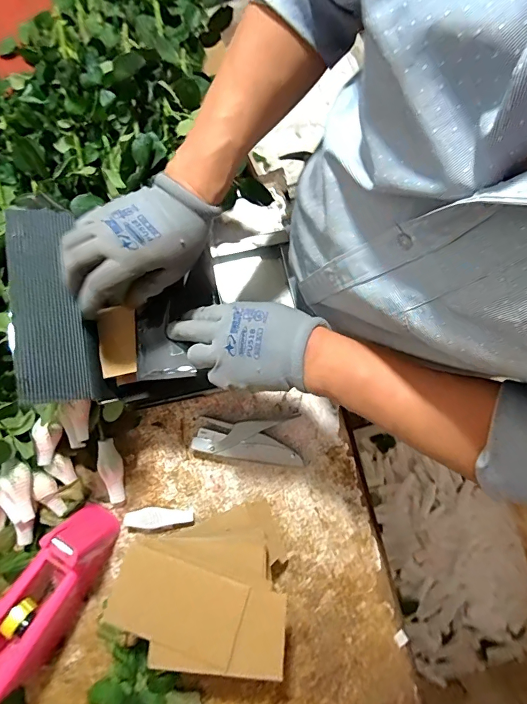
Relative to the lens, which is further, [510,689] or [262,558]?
[510,689]

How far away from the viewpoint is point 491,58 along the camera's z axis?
17.3 centimetres

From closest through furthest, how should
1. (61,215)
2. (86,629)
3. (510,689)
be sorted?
1. (61,215)
2. (86,629)
3. (510,689)

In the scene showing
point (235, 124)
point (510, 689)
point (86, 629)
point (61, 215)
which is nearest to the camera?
point (235, 124)

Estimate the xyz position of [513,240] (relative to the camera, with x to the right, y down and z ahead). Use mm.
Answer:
(130, -58, 213)

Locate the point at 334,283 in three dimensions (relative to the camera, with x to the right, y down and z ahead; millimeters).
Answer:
(63, -62, 366)

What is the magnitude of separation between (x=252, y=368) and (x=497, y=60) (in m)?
0.28

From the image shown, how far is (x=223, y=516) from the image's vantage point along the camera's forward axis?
1.674ft

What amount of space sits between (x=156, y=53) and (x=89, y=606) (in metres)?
0.71

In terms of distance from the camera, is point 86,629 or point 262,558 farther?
point 86,629

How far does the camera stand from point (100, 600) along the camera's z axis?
21.67 inches

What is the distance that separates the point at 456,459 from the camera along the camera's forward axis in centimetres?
33.1

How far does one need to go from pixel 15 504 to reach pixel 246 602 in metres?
0.31

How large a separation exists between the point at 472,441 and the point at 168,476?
0.40 metres

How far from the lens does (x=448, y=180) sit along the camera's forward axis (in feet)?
0.70

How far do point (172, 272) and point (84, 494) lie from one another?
357 millimetres

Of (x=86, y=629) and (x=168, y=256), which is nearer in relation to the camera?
(x=168, y=256)

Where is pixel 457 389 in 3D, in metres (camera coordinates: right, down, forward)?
(0.154, 0.029, 0.333)

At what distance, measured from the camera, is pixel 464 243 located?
246 millimetres

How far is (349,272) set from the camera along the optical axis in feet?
1.11

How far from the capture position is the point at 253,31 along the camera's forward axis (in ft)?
1.16

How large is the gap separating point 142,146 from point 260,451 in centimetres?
41.6

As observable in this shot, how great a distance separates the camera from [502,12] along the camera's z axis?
0.541ft
